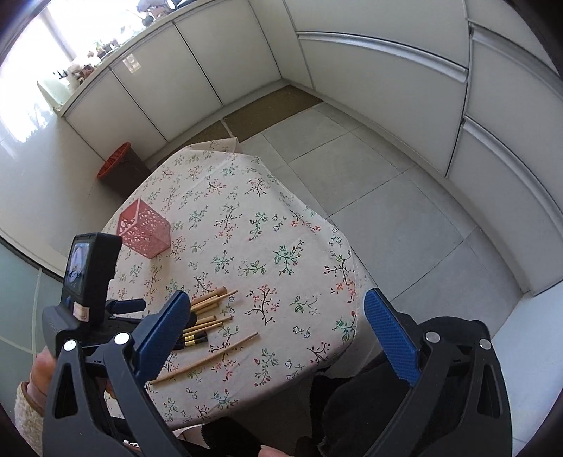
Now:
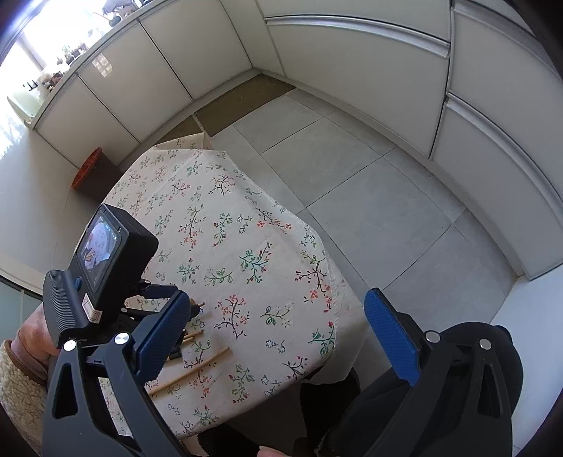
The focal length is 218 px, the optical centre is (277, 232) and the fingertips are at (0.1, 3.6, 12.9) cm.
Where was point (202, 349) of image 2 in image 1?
[230, 334]
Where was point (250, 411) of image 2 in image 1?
[268, 395]
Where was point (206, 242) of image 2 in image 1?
[241, 237]
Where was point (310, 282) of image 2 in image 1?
[336, 276]
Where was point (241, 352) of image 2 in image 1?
[269, 337]
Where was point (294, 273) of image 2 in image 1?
[323, 268]
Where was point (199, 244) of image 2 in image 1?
[234, 238]
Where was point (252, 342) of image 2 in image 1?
[280, 327]
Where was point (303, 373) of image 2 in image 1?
[325, 358]
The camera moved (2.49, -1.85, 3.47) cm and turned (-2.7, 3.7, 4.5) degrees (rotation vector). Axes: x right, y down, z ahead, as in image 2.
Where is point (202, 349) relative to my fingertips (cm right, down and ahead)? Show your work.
Same point in image 1: (230, 334)
Lens distortion: too large to triangulate
Estimated depth ≈ 24.1 cm
Right of the camera ≈ -9.8 cm
Down from the camera ≈ 15.3 cm
Offset = (right, down, depth) − fingertips = (-9.8, 15.3, 24.1) − (0.1, 3.6, 12.9) = (-9.9, 11.7, 11.2) cm
Between the fingers? no
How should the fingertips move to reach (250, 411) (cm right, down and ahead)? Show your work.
Same point in image 1: (268, 395)
Lens distortion: too large to triangulate
Estimated depth ≈ 19.9 cm
Right of the camera ≈ -3.5 cm
Down from the camera ≈ 22.1 cm
Offset = (right, down, depth) − fingertips = (-3.5, 22.1, 19.9) − (0.1, 3.6, 12.9) = (-3.6, 18.5, 7.0) cm
Between the fingers? no
